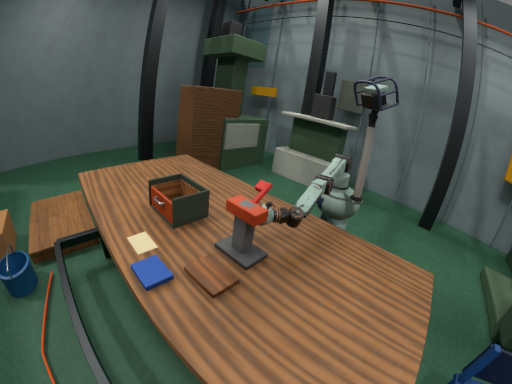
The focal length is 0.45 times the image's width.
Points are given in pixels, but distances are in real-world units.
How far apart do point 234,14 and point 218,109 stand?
472.9 cm

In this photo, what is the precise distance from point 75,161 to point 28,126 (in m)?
1.518

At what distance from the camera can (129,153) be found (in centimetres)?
479.6

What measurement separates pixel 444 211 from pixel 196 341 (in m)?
5.239

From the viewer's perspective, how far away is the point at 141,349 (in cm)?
112.2

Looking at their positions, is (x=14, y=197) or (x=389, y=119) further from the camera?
(x=389, y=119)

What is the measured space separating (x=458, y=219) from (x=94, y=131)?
27.983ft

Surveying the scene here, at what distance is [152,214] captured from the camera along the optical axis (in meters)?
1.134

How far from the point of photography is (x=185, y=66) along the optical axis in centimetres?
557.7

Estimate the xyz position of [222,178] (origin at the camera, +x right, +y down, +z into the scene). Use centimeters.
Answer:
(-26.0, -10.5, 175.6)

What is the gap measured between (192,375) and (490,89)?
19.946 ft

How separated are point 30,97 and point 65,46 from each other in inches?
52.94

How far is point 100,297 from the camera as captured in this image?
4.574 feet

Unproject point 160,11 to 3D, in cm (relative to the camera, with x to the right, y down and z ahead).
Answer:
(-185.9, -351.4, 318.1)

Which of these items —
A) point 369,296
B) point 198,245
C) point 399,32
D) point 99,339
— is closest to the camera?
point 369,296

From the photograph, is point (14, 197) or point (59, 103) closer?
point (14, 197)

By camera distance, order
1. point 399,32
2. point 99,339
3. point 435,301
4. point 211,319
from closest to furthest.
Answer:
point 211,319, point 99,339, point 435,301, point 399,32

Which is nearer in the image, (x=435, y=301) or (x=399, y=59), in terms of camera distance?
(x=435, y=301)

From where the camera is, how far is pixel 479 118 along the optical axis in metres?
2.777

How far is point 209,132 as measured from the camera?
3934 millimetres

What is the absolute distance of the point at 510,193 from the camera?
2.523 m

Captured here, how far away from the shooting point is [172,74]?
540.3cm

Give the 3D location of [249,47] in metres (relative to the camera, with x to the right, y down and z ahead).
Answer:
(-0.132, -2.940, 3.997)
